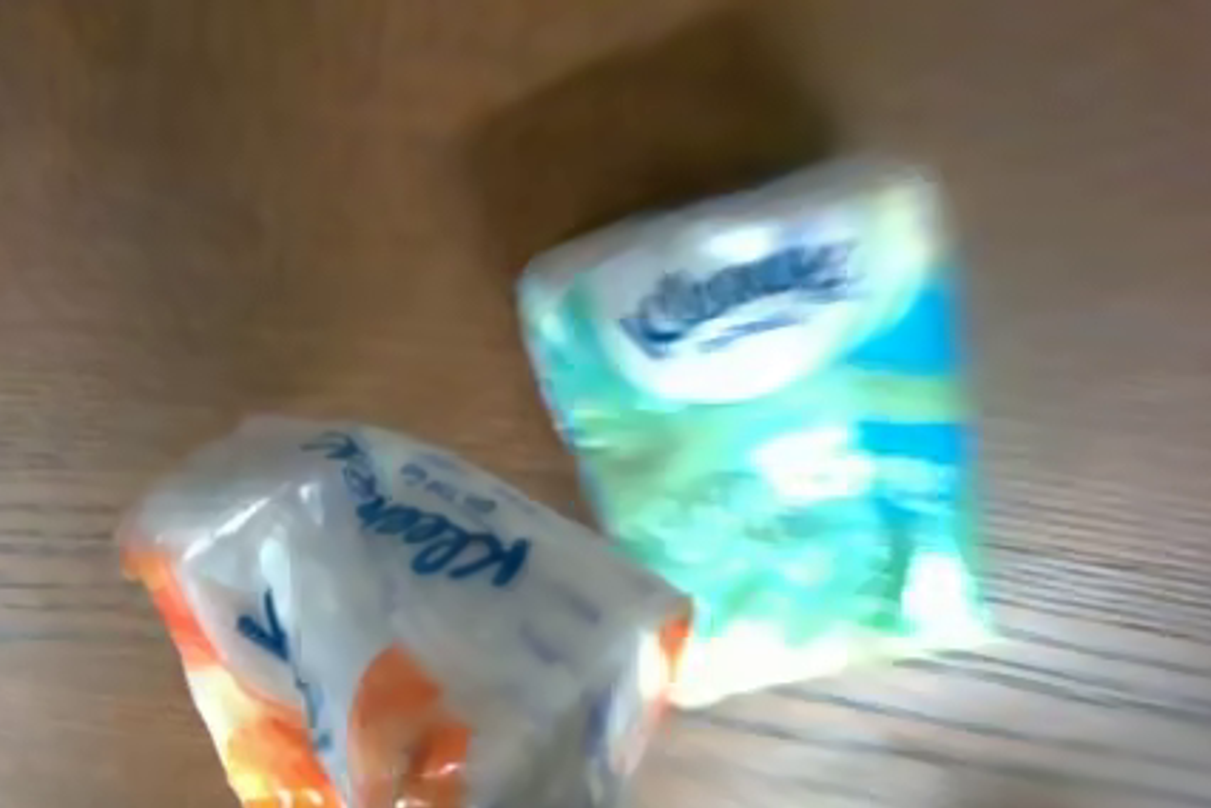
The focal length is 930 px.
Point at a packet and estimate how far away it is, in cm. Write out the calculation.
Pixel: (740, 325)
Edge pixels: (586, 481), (961, 390)
Size in pixels = sqrt((961 - 586)^2 + (481 - 390)^2) = 386 px
True size: about 5.4 cm
Depth = focal length * true size / size in pixels = 930 * 5.4 / 386 = 13.0 cm
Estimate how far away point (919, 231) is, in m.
0.117
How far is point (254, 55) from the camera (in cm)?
14.0
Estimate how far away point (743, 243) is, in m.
0.119
